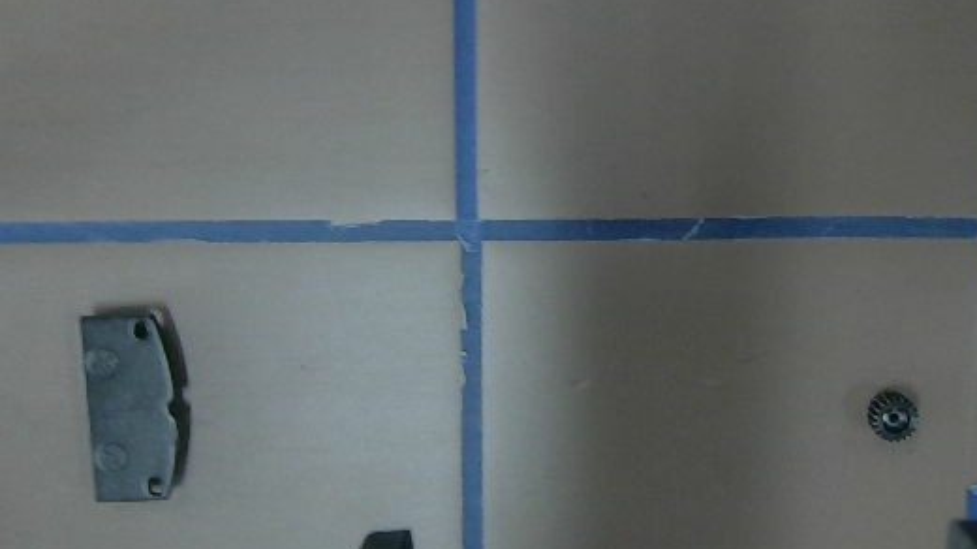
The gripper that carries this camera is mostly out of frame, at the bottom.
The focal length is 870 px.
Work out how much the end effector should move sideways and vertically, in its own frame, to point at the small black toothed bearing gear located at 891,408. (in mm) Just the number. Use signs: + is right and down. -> 118, 52
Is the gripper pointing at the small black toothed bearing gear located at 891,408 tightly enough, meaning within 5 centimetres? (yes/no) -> no
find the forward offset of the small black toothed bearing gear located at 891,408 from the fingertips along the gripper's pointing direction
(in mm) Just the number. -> 242
